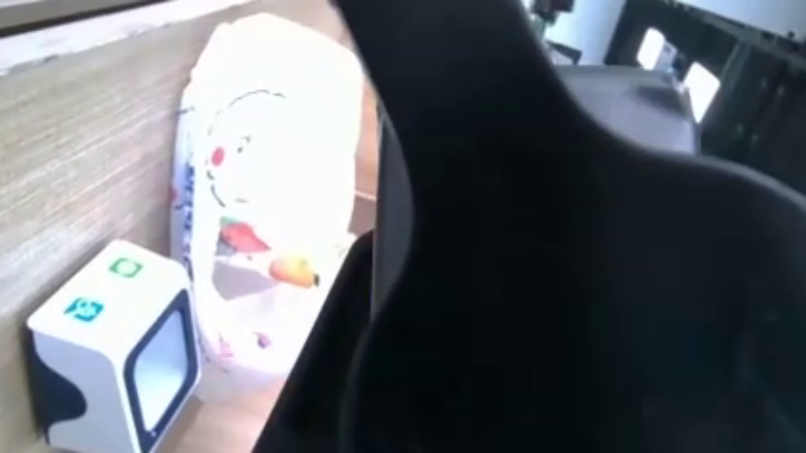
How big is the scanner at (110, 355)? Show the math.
True span: about 14.6 cm
Endpoints: (51, 447), (172, 261)
Span in the image = sqrt((172 - 51)^2 + (447 - 261)^2) = 222 px
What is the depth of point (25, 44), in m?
0.289
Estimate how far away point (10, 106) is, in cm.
27.8
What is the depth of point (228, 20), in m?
0.488
